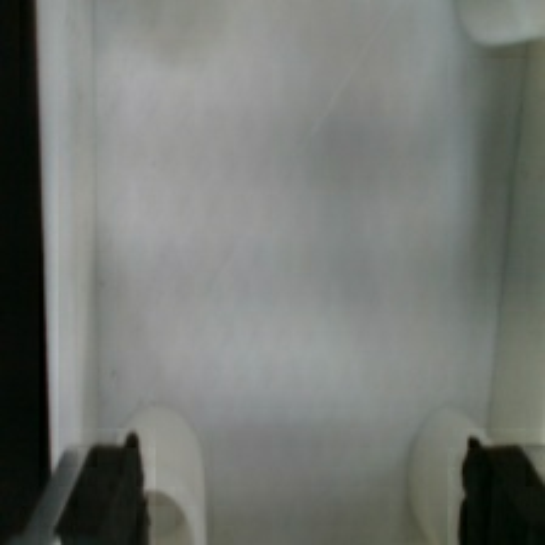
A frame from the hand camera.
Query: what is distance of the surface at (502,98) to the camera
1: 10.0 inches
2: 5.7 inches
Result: 2: 5.7 inches
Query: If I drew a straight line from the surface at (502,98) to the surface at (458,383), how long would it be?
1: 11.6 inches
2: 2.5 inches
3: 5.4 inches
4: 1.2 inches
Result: 2: 2.5 inches
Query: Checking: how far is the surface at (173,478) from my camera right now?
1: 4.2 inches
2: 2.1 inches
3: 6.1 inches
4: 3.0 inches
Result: 1: 4.2 inches
